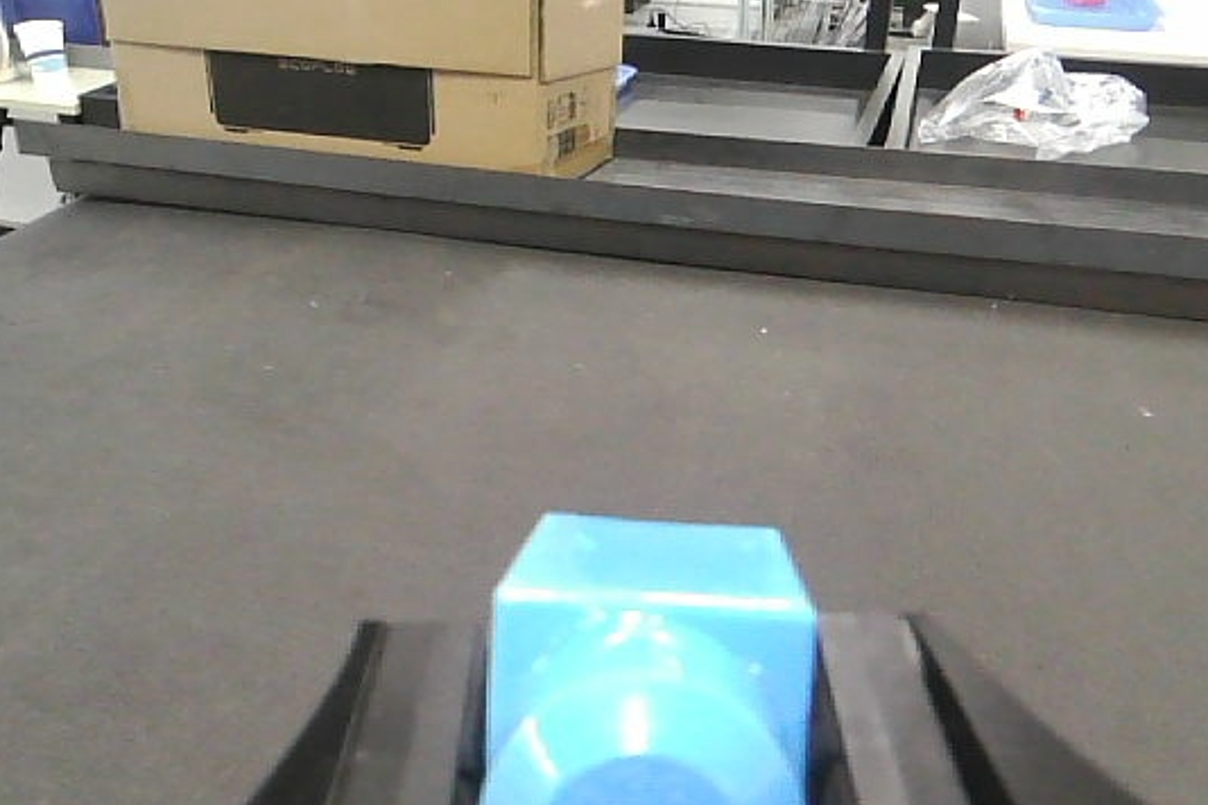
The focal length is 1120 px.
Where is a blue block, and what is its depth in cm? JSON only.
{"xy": [641, 751], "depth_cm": 9.1}
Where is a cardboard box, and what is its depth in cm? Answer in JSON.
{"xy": [349, 28], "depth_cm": 107.8}
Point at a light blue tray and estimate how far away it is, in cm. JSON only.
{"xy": [1093, 16], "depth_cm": 216.7}
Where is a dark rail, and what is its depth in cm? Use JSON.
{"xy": [822, 231], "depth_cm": 102.7}
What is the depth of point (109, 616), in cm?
65.4
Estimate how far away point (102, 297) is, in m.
1.023
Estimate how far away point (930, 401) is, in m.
0.866
